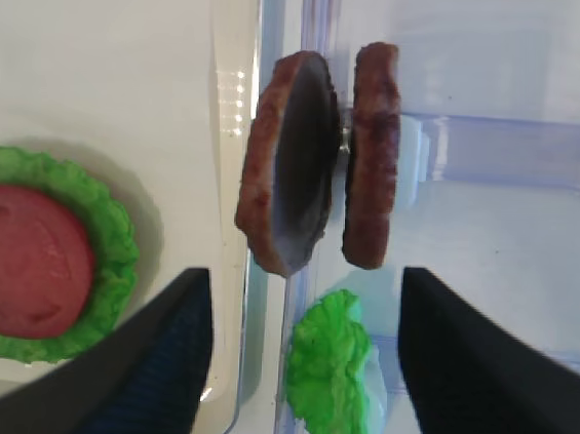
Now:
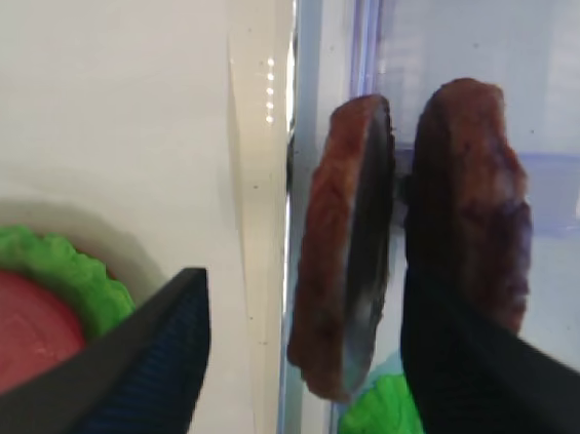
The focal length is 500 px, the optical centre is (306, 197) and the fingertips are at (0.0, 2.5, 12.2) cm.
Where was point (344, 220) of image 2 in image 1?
[275, 124]
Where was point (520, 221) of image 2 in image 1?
[390, 125]
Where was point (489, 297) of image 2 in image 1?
[371, 179]
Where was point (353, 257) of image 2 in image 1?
[283, 154]
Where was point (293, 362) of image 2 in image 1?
[239, 227]
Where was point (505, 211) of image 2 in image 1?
[380, 117]
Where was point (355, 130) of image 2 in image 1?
[290, 68]
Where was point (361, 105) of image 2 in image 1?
[298, 55]
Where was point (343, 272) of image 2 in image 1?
[273, 158]
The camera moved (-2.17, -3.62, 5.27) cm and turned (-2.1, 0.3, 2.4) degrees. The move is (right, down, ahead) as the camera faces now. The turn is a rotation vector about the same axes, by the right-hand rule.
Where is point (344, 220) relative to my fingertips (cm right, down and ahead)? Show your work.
Same point in image 1: (275, 124)
Lens distortion: small
Without the rotation = (275, 124) rotated by (2.1, -0.3, -2.4) degrees = (269, 107)
Parallax in y = 107 - 220 = -113 px
Pixels from centre = 107 - 197 = -90 px
Depth = (focal length * move down - pixels from centre * move ahead) / parallax = (500 * (-3.62) - (-90) * 5.27) / (-113) = (-1810 - (-474.3)) / (-113) = -1335.7 / (-113) = 11.8 cm
Right of the camera = (x - centre x) * depth / focal length = (344 - 306) * 11.8 / 500 = 0.9 cm
Down from the camera = (y - centre y) * depth / focal length = (220 - 197) * 11.8 / 500 = 0.5 cm
From the fingertips = (right, down, depth) - fingertips = (0.9, 0.5, 11.8) - (0.0, 2.5, 12.2) = (0.9, -2.0, -0.4) cm
Between the fingers? no
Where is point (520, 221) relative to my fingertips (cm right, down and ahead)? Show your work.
Same point in image 1: (390, 125)
Lens distortion: small
Without the rotation = (390, 125) rotated by (2.1, -0.3, -2.4) degrees = (384, 103)
Parallax in x = 384 - 520 = -136 px
Pixels from centre = 384 - 306 = 78 px
Depth = (focal length * move right - pixels from centre * move ahead) / parallax = (500 * (-2.17) - 78 * 5.27) / (-136) = (-1085 - 411.06) / (-136) = -1496.06 / (-136) = 11.0 cm
Right of the camera = (x - centre x) * depth / focal length = (520 - 306) * 11.0 / 500 = 4.7 cm
Down from the camera = (y - centre y) * depth / focal length = (221 - 197) * 11.0 / 500 = 0.5 cm
From the fingertips = (right, down, depth) - fingertips = (4.7, 0.5, 11.0) - (0.0, 2.5, 12.2) = (4.7, -2.0, -1.2) cm
Between the fingers? no
